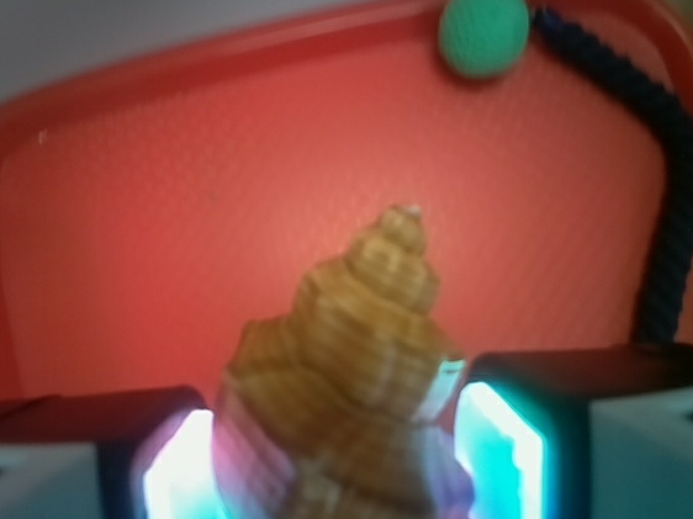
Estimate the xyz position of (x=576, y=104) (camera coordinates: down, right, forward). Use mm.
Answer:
(-79, 116, 202)

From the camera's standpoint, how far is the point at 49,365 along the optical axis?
0.663 ft

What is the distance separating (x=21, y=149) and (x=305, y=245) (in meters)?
0.167

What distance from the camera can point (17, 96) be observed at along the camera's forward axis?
0.205m

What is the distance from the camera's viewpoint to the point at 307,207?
20.3cm

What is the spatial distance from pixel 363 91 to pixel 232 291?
12.0 centimetres

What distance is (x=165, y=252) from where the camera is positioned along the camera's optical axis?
0.669ft

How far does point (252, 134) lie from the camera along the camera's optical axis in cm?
20.6

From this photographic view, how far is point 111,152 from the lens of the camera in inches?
8.19

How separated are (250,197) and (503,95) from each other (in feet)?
0.449

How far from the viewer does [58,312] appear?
204 millimetres

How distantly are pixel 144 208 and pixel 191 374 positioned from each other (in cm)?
8.8

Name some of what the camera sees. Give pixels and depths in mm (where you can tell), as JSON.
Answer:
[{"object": "shell", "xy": [352, 388]}, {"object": "rope", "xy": [673, 191]}, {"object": "ball", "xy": [483, 30], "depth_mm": 175}]

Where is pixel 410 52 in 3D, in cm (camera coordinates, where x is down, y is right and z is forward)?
(-10.5, 3.2, 20.6)

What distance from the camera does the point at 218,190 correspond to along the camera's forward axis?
205 mm
